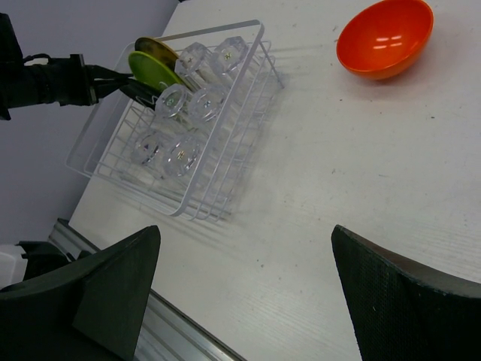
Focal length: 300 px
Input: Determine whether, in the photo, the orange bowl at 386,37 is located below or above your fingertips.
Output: In the photo, the orange bowl at 386,37 is above the fingertips.
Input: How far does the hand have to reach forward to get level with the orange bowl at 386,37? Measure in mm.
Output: Looks like 324 mm.
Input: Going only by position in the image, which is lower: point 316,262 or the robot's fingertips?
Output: Point 316,262 is lower in the image.
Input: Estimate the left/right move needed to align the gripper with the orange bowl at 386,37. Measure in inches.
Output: Probably 7.5 in to the right.
